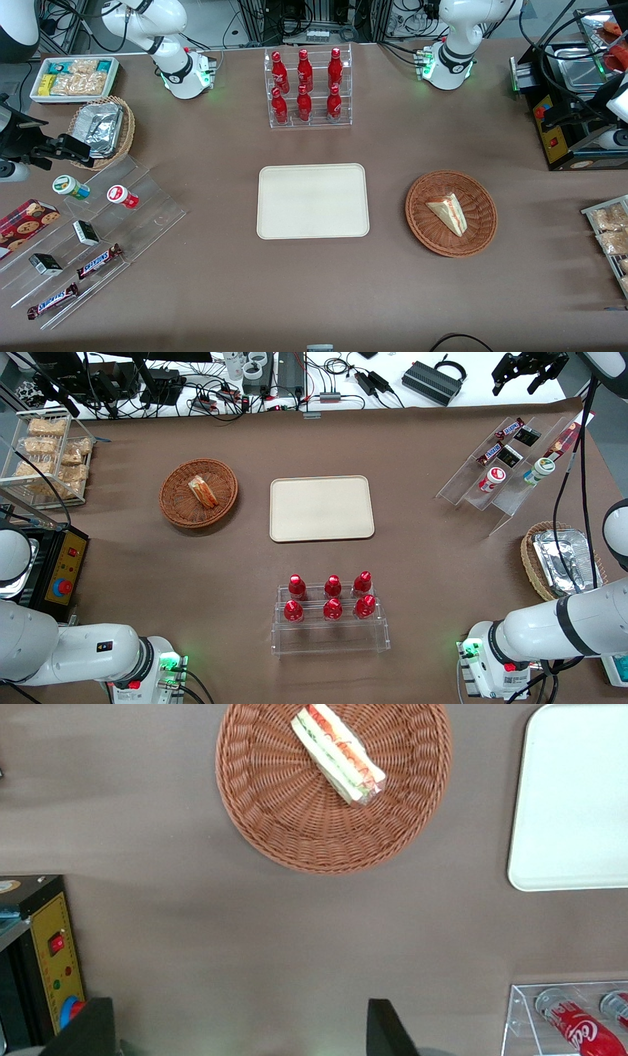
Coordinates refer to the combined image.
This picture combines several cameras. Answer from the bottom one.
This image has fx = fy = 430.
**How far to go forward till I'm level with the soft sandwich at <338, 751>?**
35.4 cm

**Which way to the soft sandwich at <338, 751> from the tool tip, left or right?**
right

